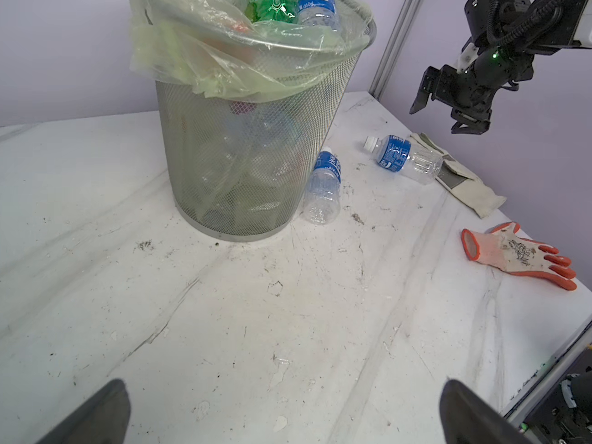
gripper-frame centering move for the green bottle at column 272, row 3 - Left 1 cm and up 13 cm.
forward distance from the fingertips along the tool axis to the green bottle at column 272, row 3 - 31 cm.
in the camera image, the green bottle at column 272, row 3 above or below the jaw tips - Above.
